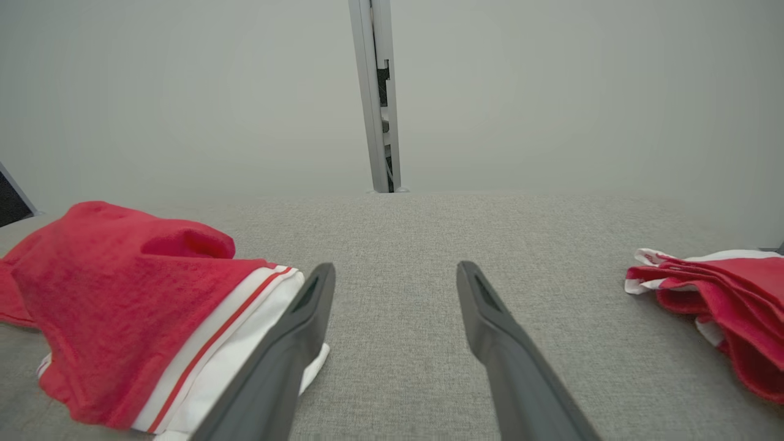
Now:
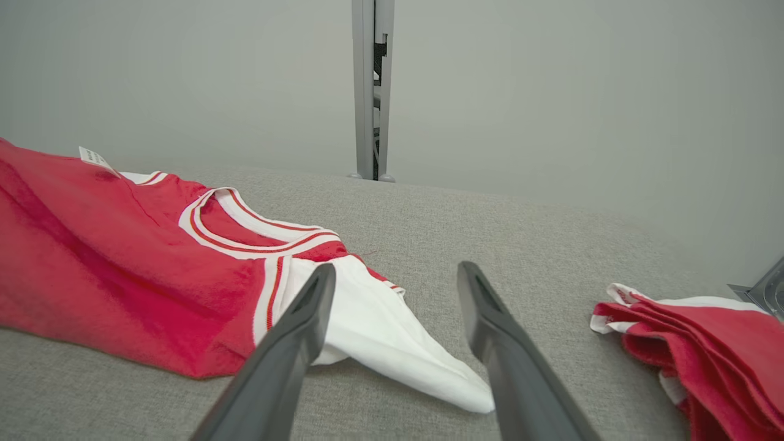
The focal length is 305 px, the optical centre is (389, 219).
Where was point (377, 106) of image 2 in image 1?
[386, 127]
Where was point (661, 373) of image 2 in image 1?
[697, 320]
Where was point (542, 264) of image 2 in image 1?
[570, 243]
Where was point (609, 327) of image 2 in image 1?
[642, 287]
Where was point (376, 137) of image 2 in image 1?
[387, 154]
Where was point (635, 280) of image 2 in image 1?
[659, 246]
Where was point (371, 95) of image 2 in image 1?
[379, 116]
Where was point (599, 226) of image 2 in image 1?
[617, 204]
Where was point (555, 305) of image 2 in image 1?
[589, 276]
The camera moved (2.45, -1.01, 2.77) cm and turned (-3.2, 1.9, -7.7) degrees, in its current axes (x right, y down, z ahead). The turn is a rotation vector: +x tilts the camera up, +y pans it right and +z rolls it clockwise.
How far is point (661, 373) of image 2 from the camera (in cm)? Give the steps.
Same point in image 1: (697, 320)
Lens distortion: too large to triangulate
Estimated depth ≈ 17.5 cm
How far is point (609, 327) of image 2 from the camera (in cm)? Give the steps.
Same point in image 1: (642, 287)
Lens distortion: small
Corrected for the turn = (642, 287) rotated by (3.2, -1.9, 7.7) degrees = (612, 299)
Shift in y = 299 − 327 = -28 px
Pixels from centre = 299 − 219 = 80 px
Depth = (focal length × move down − pixels from centre × move ahead) ÷ shift = (305 × (-1.01) − 80 × 2.77) ÷ (-28) = (-308.05 − 221.6) ÷ (-28) = -529.65 ÷ (-28) = 18.9 cm
